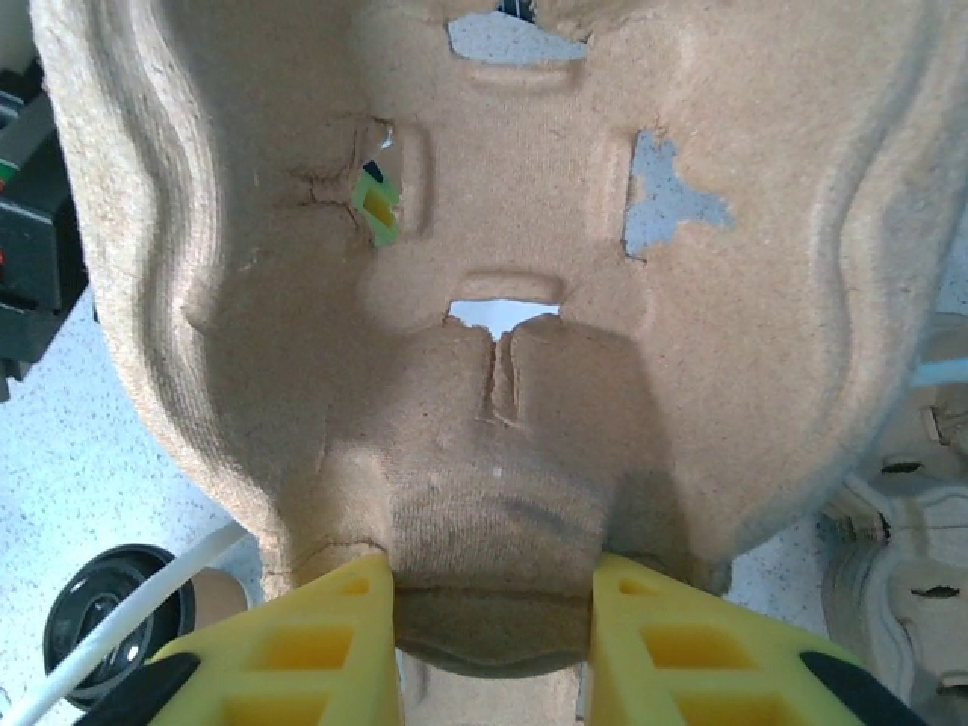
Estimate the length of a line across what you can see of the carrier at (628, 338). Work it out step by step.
True span: about 10.0 cm
Endpoints: (108, 338), (918, 338)
Apparent span = 918 - 108 = 810 px
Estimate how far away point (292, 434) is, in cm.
8.8
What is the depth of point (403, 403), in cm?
9.5
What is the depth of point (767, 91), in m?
0.078
